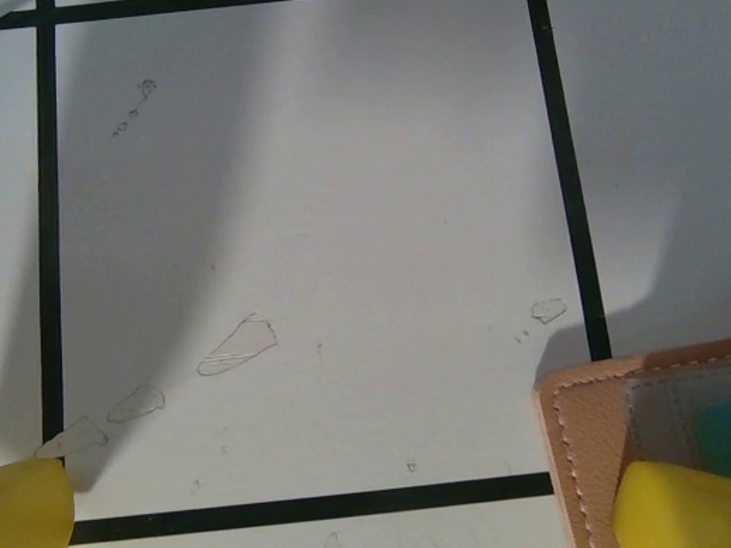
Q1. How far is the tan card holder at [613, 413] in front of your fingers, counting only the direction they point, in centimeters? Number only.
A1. 0.8

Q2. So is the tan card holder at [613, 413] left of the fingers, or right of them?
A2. right

